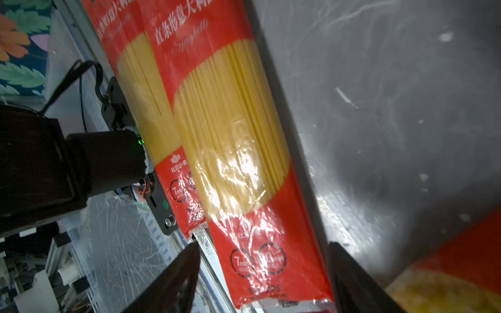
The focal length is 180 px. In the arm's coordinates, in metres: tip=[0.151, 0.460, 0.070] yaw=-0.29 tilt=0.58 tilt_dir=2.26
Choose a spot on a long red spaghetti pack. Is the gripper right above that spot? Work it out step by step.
Long red spaghetti pack: pixel (201, 37)
Going straight down, the gripper lands at: (279, 226)
Offset right in the picture ~ -0.058 m
Offset up in the picture ~ 0.120 m
Picture right, in the arm's axes = (cos(yaw), sin(yaw)) = (cos(-0.29), sin(-0.29)) = (0.958, -0.286)
Picture up, in the arm's axes = (-sin(yaw), cos(yaw)) = (0.286, 0.958)
Move = offset right * picture right + offset up * picture up = -0.058 * (0.958, -0.286) + 0.120 * (0.286, 0.958) = (-0.021, 0.132) m
New position = tip + move = (0.151, 0.460) + (-0.021, 0.132) = (0.130, 0.592) m
Distance to move = sqrt((-0.021)**2 + 0.132**2) = 0.134 m
Lined up (within 0.02 m)? 0.134 >= 0.02, so no
